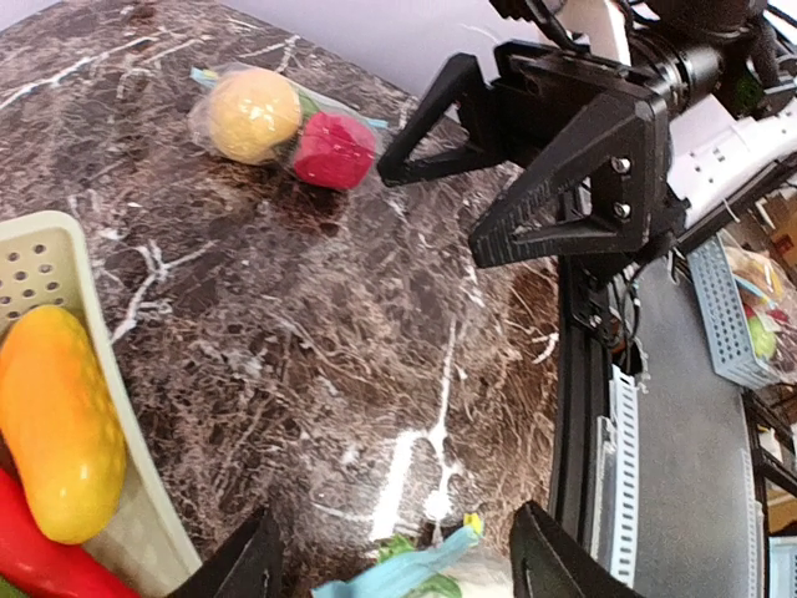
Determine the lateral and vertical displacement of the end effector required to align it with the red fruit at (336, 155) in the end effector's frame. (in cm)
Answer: The gripper should go 4.3 cm left and 6.2 cm up.
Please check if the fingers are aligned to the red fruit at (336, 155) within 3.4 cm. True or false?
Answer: False.
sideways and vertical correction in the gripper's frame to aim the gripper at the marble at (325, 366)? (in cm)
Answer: In the end effector's frame, pointing the fingers straight at the marble at (325, 366) calls for a shift of 4.4 cm left and 6.5 cm down.
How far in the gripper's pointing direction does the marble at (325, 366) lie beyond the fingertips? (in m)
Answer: 0.172 m.
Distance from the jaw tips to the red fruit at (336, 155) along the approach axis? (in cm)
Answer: 27.0 cm ahead.
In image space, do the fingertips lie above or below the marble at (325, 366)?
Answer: The fingertips appear below the marble at (325, 366) in the picture.
